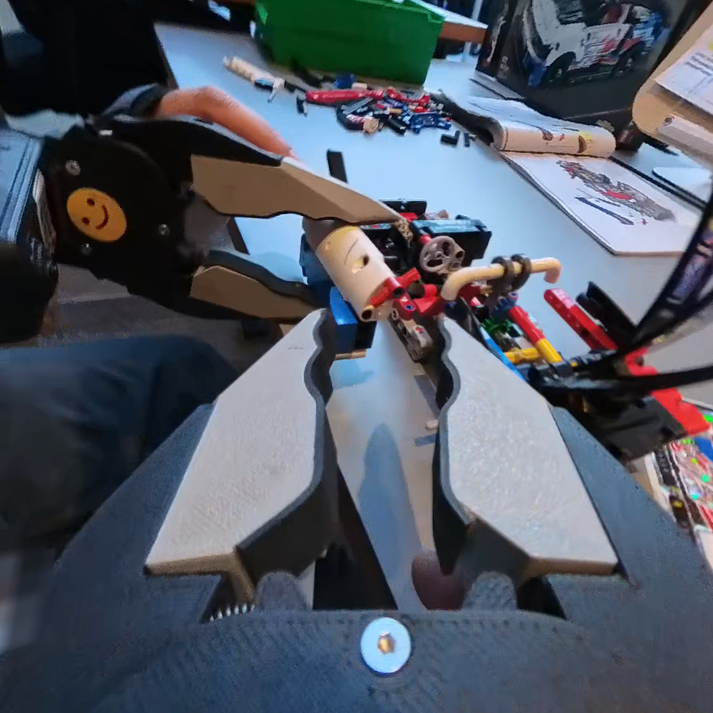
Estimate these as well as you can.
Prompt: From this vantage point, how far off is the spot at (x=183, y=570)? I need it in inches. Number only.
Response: 2.5

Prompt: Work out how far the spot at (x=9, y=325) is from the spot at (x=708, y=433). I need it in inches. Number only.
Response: 13.7

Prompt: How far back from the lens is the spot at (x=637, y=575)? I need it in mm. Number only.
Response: 58

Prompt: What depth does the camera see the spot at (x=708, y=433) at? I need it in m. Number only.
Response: 0.235

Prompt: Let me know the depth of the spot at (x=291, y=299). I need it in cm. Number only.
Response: 24.0

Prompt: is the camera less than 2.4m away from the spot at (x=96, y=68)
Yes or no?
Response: yes

